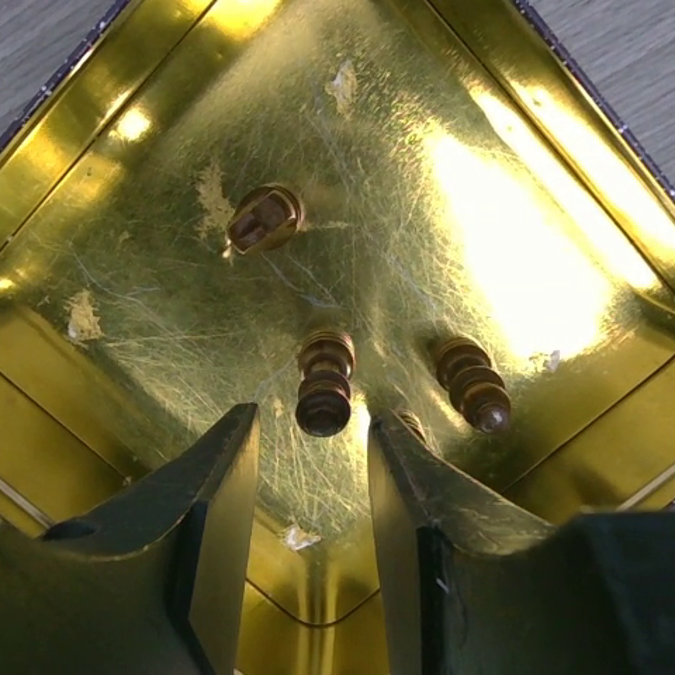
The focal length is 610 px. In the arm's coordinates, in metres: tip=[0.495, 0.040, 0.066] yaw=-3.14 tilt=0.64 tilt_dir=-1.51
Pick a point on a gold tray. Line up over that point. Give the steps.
Gold tray: pixel (69, 329)
Spot straight below the gripper: (309, 418)
Offset right in the image ≈ -0.079 m
Offset up in the image ≈ 0.012 m
Image right, in the arm's axes = (cos(yaw), sin(yaw)) = (cos(-3.14), sin(-3.14)) = (-1.000, -0.002)
Image up, in the arm's axes = (-sin(yaw), cos(yaw)) = (0.002, -1.000)
Move = offset right × image right + offset up × image up = -0.079 × (-1.000, -0.002) + 0.012 × (0.002, -1.000) = (0.079, -0.012) m
Goal = tip + move = (0.495, 0.040) + (0.079, -0.012) = (0.574, 0.028) m
Distance to move = √(0.079² + (-0.012)²) = 0.080 m
Lined up before the move (within 0.02 m)? 0.080 ≥ 0.02, so no
